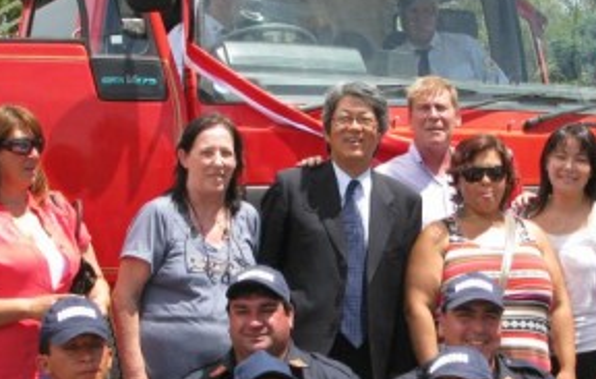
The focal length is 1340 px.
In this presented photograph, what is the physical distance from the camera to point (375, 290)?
15.4 feet

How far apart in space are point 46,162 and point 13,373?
1.39 meters

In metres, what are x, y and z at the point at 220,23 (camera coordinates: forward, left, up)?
(5.44, 0.31, 0.67)

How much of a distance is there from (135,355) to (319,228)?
0.77 m

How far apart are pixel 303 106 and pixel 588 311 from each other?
136 centimetres

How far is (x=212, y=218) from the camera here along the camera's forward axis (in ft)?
15.3

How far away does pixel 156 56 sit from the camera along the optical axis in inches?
221

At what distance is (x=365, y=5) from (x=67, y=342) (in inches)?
90.9

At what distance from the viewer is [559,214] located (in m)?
4.92

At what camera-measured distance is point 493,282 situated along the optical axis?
14.6 feet

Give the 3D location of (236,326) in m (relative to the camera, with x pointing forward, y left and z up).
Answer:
(4.26, 0.20, -0.44)

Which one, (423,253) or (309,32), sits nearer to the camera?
(423,253)

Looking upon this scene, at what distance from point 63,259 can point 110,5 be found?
6.47ft

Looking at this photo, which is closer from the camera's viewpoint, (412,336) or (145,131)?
(412,336)

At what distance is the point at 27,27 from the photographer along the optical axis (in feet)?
25.0

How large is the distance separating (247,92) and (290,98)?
0.19 m

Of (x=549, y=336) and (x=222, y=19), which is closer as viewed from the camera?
(x=549, y=336)

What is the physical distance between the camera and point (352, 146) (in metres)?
4.67

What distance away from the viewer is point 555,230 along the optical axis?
4894 millimetres

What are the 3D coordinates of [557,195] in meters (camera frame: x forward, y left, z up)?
(4.91, -0.96, -0.02)

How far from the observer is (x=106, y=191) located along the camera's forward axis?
219 inches
